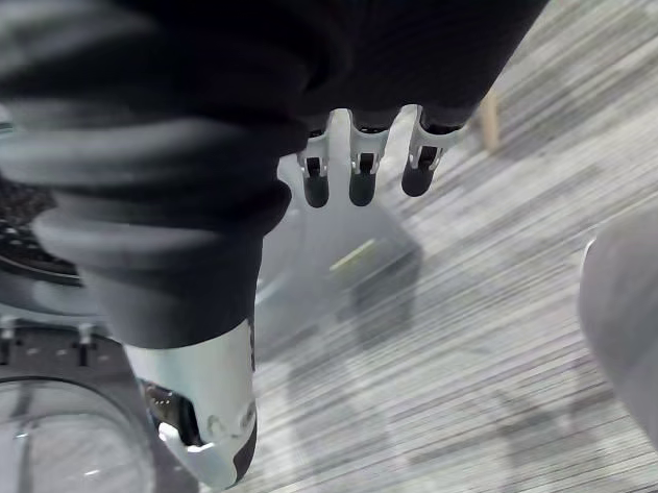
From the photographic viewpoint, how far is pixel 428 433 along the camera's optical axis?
0.538 metres

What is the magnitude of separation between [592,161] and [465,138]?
8.64 inches

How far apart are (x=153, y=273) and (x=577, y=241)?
2.099 feet

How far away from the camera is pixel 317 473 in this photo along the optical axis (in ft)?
2.002

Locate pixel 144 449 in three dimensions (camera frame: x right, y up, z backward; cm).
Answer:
(-28.7, -31.7, -47.1)

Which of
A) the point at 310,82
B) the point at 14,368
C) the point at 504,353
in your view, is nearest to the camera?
the point at 310,82

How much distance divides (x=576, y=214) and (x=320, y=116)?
612 mm

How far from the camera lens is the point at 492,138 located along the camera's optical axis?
2.101 ft

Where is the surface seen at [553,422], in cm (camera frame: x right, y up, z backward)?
(33.3, -26.2, -46.4)

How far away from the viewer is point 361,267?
599 mm

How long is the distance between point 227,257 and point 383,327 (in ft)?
2.037

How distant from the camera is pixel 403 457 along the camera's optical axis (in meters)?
0.546

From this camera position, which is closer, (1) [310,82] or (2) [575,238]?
(1) [310,82]

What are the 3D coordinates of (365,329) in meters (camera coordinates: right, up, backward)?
(0.076, -0.173, -0.650)

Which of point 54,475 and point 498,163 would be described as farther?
point 498,163

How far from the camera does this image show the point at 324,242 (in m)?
0.491

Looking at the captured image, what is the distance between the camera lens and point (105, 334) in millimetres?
479

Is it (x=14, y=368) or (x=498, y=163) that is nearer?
(x=14, y=368)

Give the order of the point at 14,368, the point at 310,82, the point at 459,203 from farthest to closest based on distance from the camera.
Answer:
1. the point at 459,203
2. the point at 14,368
3. the point at 310,82

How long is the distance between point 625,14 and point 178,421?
89.8 centimetres

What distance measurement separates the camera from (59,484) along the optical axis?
0.388 m

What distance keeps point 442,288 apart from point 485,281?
0.240 feet

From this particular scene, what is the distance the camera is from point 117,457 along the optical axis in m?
0.443
